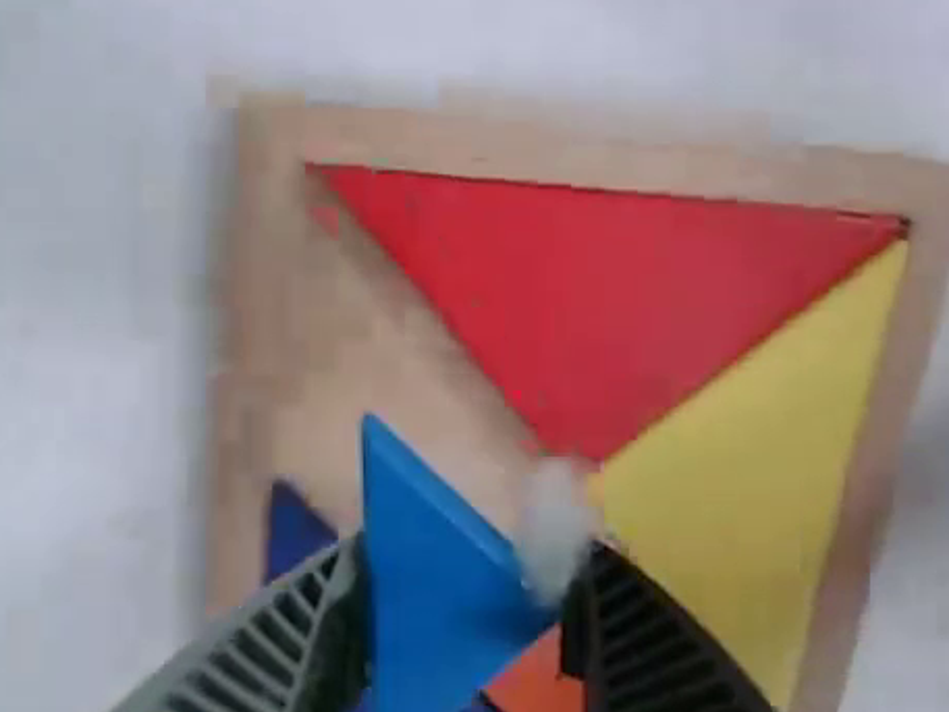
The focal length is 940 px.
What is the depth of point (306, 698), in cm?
9.6
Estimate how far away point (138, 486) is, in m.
0.168
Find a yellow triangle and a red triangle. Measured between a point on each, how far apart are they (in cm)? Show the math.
Yellow triangle: pixel (721, 499), depth ≈ 16.9 cm
Red triangle: pixel (597, 302), depth ≈ 15.9 cm
Offset across the image ≈ 4.2 cm
Depth offset = 16.9 - 15.9 = 1.0 cm
Straight-line distance = √(offset across the image² + depth offset²) = √(4.2² + 1.0²) = 4.3 cm
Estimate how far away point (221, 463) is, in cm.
16.6
